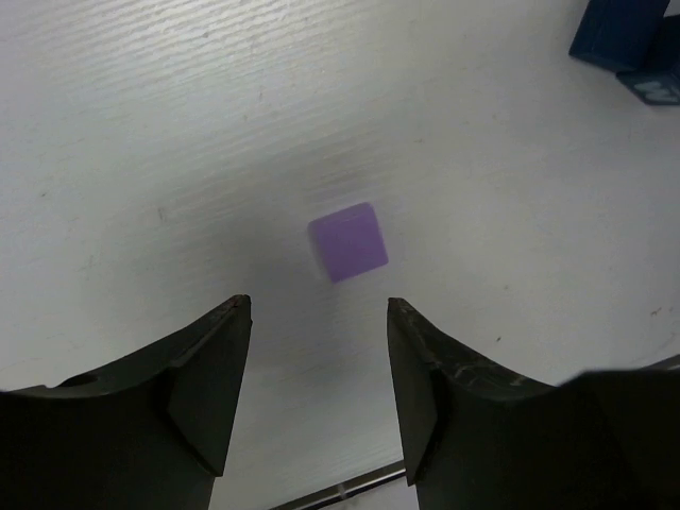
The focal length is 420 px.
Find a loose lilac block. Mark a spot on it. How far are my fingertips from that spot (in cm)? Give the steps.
Where the fingertips would meet: pixel (317, 306), depth ≈ 14.9 cm
Loose lilac block: pixel (347, 242), depth ≈ 20.0 cm
Ahead = object depth − fingertip depth = 20.0 − 14.9 = 5.1 cm
Right of the fingertips ≈ 1.3 cm
Down from the fingertips ≈ -2.5 cm
Distance = √(ahead² + right² + down²) = √(5.1² + 1.3² + (-2.5)²) = 5.8 cm
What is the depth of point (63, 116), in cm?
16.8
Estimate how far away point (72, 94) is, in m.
0.166
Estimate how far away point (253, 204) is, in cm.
19.5
